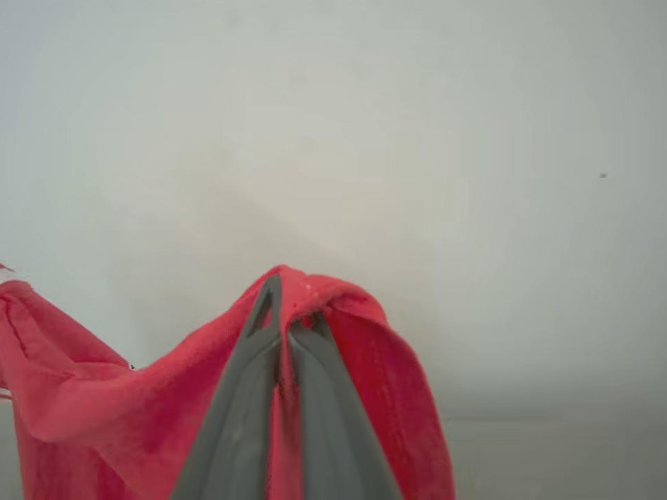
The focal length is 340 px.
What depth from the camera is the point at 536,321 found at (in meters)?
0.414

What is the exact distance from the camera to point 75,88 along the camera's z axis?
1.310ft

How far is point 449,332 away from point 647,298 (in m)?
0.208

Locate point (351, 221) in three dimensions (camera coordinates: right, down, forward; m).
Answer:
(0.021, -0.033, 0.405)

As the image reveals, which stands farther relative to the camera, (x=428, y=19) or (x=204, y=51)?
(x=204, y=51)

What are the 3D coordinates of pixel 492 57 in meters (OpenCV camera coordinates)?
(0.144, -0.175, 0.333)

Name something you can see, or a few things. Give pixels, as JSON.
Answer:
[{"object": "garment", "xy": [130, 403]}]

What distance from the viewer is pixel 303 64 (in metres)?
0.356

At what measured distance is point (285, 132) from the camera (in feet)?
1.251

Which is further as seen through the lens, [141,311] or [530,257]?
[141,311]

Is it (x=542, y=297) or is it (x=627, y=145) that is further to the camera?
(x=542, y=297)

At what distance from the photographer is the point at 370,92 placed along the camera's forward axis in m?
0.356

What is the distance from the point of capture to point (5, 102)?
0.419 metres

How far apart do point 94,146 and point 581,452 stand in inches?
25.84

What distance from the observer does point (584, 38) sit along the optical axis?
320 mm

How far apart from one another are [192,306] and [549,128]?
48.0 centimetres

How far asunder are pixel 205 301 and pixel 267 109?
27.4 cm

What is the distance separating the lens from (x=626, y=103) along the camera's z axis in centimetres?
33.1
